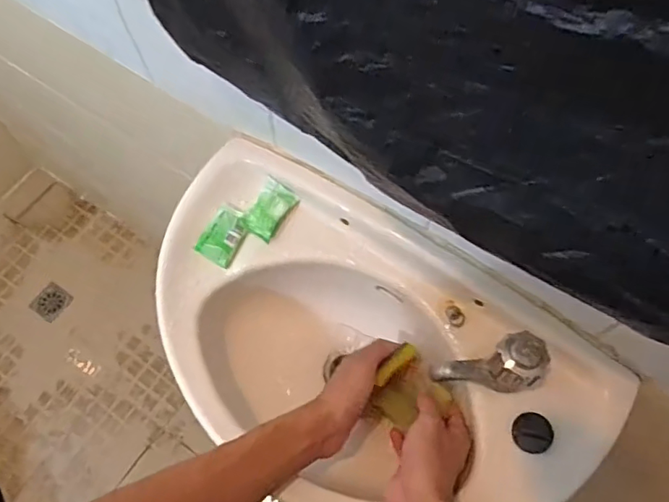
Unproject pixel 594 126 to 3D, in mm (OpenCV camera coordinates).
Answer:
(134, -64, 284)

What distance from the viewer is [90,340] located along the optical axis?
162.3 cm

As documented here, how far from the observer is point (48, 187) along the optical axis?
70.48 inches

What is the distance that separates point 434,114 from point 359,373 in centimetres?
31.4

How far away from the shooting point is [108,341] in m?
1.614

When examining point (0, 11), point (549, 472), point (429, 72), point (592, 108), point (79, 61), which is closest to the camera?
point (592, 108)

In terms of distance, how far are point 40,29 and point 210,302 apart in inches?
56.56

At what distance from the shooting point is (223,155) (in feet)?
2.179

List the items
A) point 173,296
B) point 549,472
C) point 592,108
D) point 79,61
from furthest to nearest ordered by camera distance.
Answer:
point 79,61 > point 173,296 > point 549,472 > point 592,108

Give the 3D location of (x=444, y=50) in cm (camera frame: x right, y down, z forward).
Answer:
(6.0, -11.0, 30.2)

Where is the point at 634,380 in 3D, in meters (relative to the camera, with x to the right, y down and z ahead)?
(0.297, 0.129, 0.547)

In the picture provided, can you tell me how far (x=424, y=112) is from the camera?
33.5 centimetres

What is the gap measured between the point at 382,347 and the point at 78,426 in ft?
4.080

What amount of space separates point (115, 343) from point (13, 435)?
35.4cm

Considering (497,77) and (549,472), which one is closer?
(497,77)

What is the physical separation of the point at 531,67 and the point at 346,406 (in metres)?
0.373

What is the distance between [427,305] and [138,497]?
346 mm

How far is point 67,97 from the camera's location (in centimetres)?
181.5

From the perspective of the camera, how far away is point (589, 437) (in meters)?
0.545

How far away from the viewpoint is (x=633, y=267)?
1.028 ft

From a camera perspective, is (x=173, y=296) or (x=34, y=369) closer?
(x=173, y=296)

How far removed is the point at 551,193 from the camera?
320mm

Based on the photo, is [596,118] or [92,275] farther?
[92,275]
